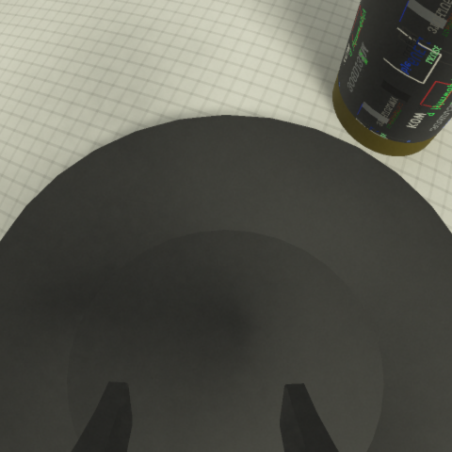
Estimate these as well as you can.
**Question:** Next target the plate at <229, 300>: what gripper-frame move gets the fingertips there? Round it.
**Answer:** right: 0.01 m / up: 0.01 m / forward: 0.05 m

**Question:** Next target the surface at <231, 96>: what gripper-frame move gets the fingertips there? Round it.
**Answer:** right: 0.01 m / up: 0.09 m / forward: 0.11 m

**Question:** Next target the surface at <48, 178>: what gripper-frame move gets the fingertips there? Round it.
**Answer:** left: 0.08 m / up: 0.06 m / forward: 0.09 m

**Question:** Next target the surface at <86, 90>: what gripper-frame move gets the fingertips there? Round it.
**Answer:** left: 0.07 m / up: 0.10 m / forward: 0.12 m

